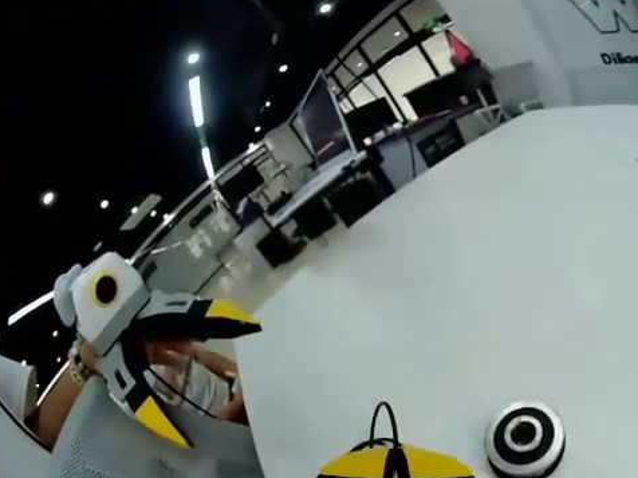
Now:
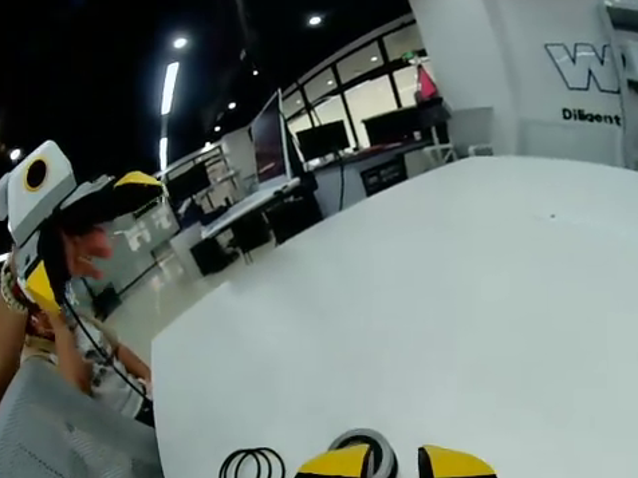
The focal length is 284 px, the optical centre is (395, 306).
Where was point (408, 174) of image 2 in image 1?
[464, 139]
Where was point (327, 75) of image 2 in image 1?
[355, 58]
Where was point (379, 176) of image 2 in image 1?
[436, 144]
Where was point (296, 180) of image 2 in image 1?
[363, 153]
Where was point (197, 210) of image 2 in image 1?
[256, 208]
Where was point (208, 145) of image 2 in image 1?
[252, 146]
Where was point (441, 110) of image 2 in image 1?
[482, 71]
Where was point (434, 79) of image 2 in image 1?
[466, 42]
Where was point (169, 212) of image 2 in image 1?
[227, 215]
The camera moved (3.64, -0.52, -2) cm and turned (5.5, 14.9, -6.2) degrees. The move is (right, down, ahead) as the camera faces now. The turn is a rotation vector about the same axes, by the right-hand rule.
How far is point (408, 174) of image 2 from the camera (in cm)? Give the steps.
Same point in image 1: (464, 139)
Lens distortion: too large to triangulate
Estimated depth ≈ 209.6 cm
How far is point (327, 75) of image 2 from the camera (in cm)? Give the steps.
Same point in image 1: (355, 58)
Lens distortion: too large to triangulate
Estimated depth ≈ 291.0 cm
